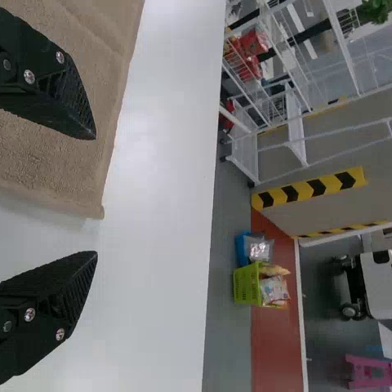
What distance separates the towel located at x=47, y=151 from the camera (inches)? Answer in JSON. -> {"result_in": 10.3}
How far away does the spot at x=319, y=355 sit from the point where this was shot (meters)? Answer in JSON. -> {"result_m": 2.829}
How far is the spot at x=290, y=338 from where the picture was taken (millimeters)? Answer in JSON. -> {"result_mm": 2410}
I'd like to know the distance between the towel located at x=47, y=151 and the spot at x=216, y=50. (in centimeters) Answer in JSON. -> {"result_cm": 41.2}
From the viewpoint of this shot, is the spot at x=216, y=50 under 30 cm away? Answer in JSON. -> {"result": false}
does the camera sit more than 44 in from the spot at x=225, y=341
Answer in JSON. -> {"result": true}
